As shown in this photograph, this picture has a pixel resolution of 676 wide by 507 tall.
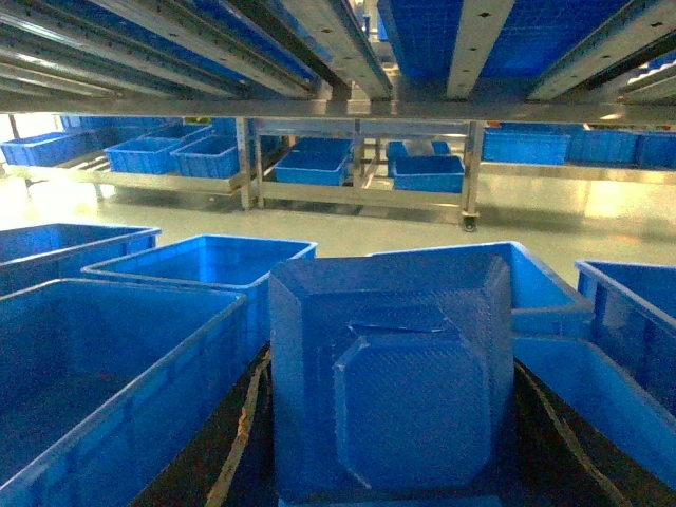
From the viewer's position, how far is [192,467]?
0.062m

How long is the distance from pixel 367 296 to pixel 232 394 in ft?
0.085

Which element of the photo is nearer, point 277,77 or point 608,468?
point 608,468

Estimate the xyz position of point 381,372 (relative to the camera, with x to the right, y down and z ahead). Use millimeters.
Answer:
(5, 17, 67)

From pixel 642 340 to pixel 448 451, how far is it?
74.1cm

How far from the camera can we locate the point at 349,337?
68 mm

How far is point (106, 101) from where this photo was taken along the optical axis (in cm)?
102.7

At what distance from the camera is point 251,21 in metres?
0.501

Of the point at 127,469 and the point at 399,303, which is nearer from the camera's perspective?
the point at 399,303

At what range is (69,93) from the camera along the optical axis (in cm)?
102.9

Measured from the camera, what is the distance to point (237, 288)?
674 mm

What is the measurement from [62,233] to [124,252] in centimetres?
33.6

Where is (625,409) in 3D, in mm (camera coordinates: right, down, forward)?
(272, 144, 416)

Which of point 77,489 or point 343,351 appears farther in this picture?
point 77,489

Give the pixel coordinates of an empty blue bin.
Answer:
(107, 392)

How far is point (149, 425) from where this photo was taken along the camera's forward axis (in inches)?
16.01

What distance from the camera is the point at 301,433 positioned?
7.0 centimetres
